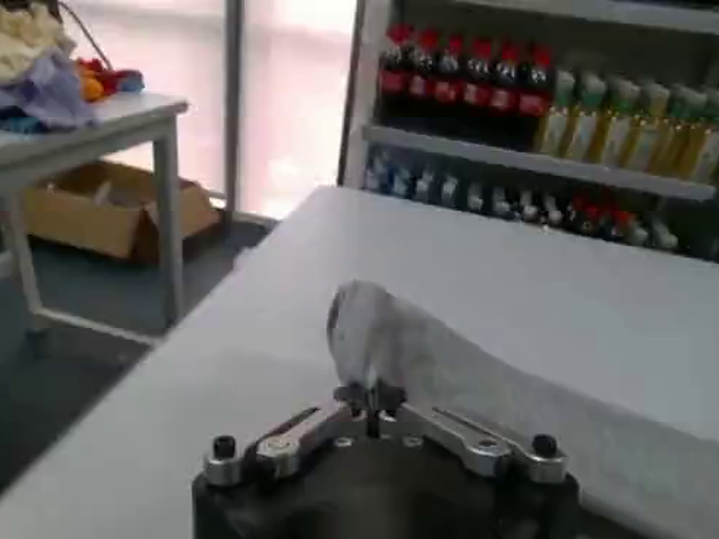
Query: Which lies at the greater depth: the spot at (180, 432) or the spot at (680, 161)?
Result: The spot at (680, 161)
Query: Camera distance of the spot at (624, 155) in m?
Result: 1.24 meters
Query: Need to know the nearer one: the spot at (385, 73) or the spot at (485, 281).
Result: The spot at (485, 281)
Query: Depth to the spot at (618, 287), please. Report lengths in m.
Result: 0.48 meters
